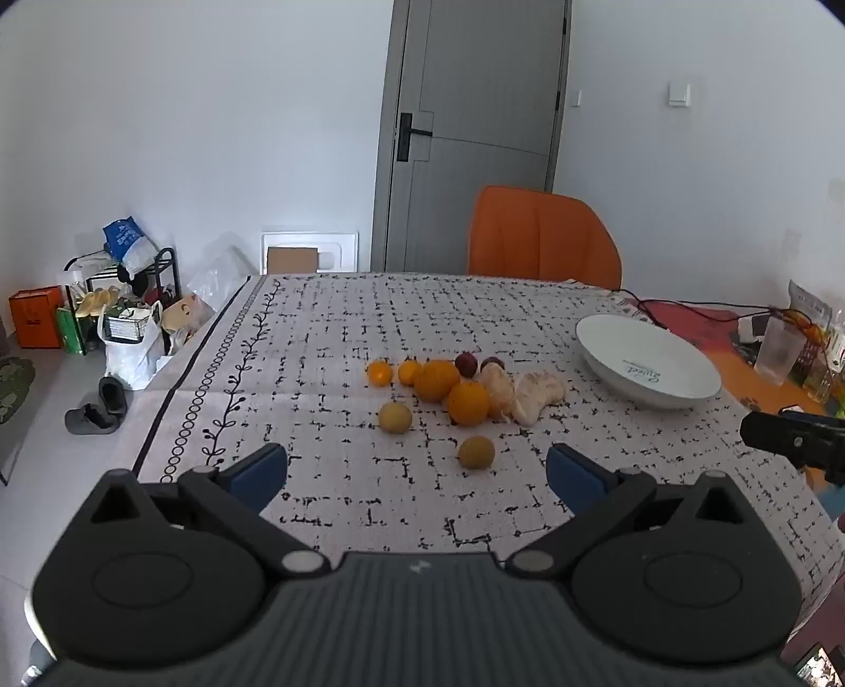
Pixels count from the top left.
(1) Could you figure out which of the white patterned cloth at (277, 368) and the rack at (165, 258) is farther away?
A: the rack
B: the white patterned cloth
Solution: A
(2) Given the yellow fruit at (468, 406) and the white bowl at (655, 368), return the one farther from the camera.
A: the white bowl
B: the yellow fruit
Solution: A
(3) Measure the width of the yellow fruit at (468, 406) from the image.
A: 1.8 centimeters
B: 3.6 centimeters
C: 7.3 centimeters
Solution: B
